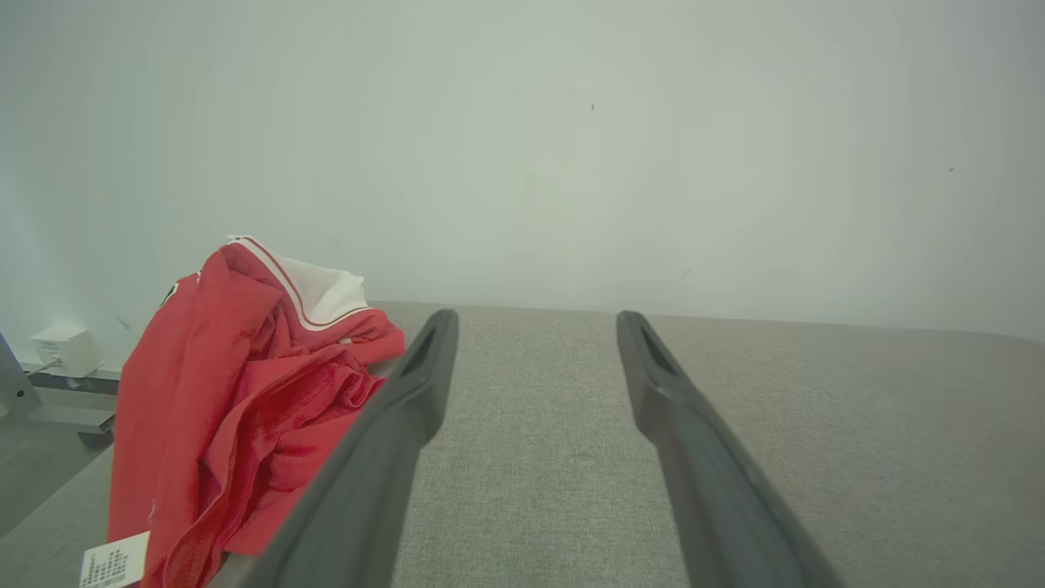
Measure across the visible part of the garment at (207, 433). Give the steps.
Physical span ≈ 23.2 cm
Edges: (137, 533), (324, 269)
Span in the image = √((324 − 137)² + (533 − 269)²) = 324 px
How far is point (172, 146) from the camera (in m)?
0.592
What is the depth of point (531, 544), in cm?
21.7
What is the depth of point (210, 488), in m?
0.218
